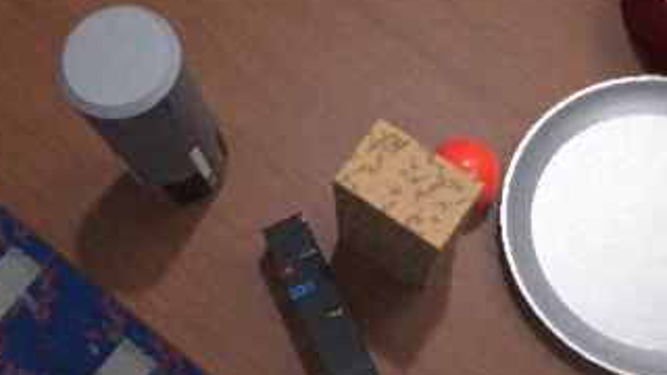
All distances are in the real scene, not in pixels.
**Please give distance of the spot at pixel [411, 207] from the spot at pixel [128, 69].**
132 millimetres

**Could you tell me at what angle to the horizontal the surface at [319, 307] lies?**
0 degrees

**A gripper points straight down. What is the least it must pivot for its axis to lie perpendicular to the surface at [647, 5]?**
90 degrees

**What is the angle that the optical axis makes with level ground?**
72 degrees

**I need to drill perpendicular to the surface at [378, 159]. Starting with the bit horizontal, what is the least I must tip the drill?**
90 degrees

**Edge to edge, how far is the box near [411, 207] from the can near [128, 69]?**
73 millimetres

